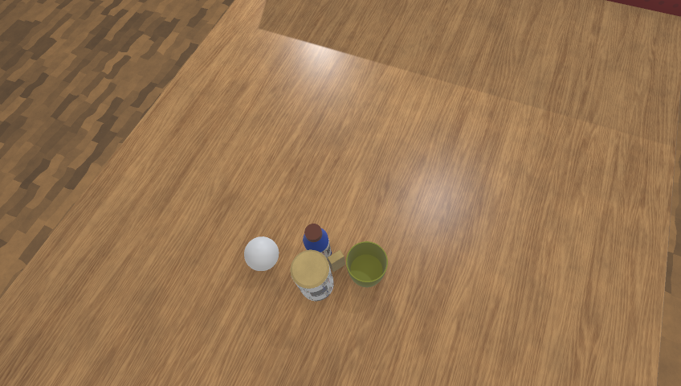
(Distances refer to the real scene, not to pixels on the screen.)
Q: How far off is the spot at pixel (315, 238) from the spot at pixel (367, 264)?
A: 154 millimeters
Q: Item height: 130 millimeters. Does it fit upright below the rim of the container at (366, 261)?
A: Nope
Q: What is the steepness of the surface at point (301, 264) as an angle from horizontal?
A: 0°
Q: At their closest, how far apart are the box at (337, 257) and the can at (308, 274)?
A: 7 millimeters
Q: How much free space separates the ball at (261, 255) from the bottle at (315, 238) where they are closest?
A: 55 millimeters
